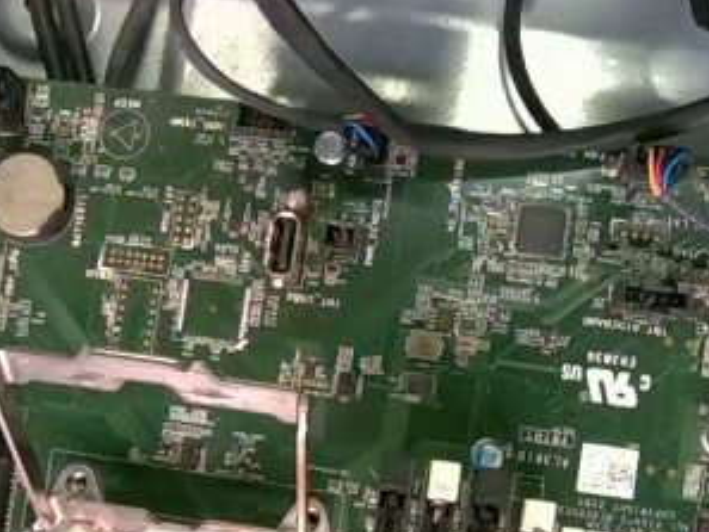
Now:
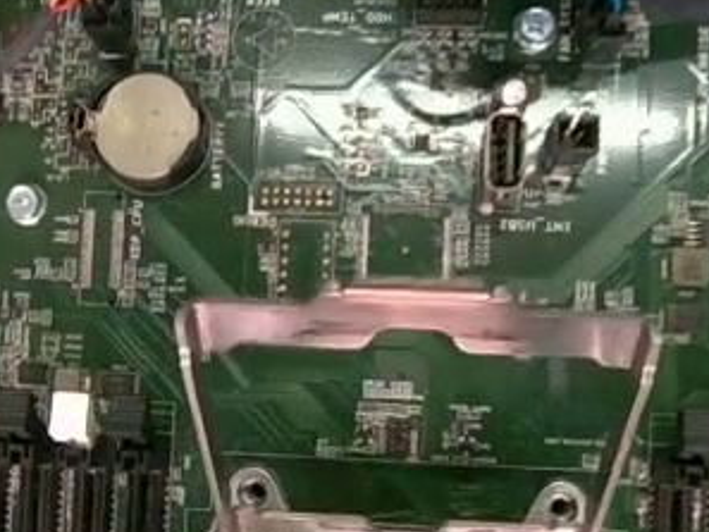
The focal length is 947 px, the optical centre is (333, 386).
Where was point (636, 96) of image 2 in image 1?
[403, 206]
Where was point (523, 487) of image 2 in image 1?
[282, 500]
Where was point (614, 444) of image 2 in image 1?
[354, 475]
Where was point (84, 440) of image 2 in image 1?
out of view
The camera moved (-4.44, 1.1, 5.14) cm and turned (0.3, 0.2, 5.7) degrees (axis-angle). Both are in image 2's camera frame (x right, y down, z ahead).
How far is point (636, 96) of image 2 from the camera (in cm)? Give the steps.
Match in image 1: (403, 206)
Lens distortion: small
Corrected for the turn = (403, 206) rotated by (-0.3, -0.2, -5.7) degrees = (382, 205)
Disparity in x = 382 − 636 = -254 px
Pixels from centre = 382 − 333 = 49 px
Depth = (focal length × move right − pixels from centre × move ahead) ÷ disparity = (947 × (-4.44) − 49 × 5.14) ÷ (-254) = (-4204.68 − 251.86) ÷ (-254) = -4456.54 ÷ (-254) = 17.5 cm
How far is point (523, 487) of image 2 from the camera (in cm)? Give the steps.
Match in image 1: (282, 500)
Lens distortion: small
Corrected for the turn = (282, 500) rotated by (-0.3, -0.2, -5.7) degrees = (290, 510)
Disparity in x = 290 − 523 = -233 px
Pixels from centre = 290 − 333 = -43 px
Depth = (focal length × move right − pixels from centre × move ahead) ÷ disparity = (947 × (-4.44) − (-43) × 5.14) ÷ (-233) = (-4204.68 − (-221.02)) ÷ (-233) = -3983.66 ÷ (-233) = 17.1 cm
